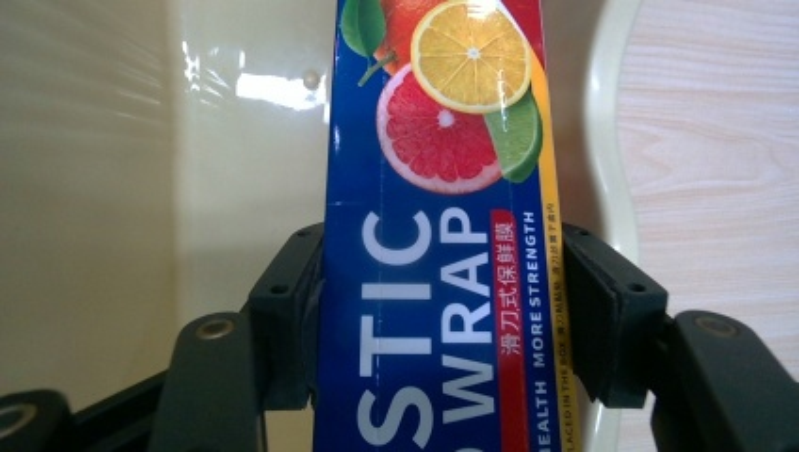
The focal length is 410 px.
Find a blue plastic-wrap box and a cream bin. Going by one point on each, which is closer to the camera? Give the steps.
Blue plastic-wrap box: pixel (434, 283), depth ≈ 8.3 cm
Cream bin: pixel (236, 142), depth ≈ 22.0 cm
Compare the depths: 8.3 < 22.0
Closer: blue plastic-wrap box
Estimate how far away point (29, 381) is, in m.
0.116
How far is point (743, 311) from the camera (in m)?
0.310
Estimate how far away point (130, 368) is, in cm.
17.8
